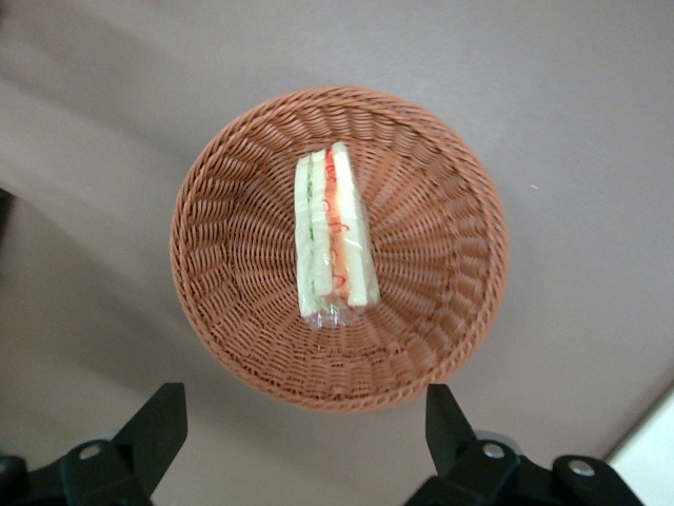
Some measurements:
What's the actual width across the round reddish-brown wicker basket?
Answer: 28.7 cm
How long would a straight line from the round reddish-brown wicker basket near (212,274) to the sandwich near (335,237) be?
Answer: 15.3 cm
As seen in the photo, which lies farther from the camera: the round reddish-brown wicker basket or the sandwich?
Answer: The round reddish-brown wicker basket
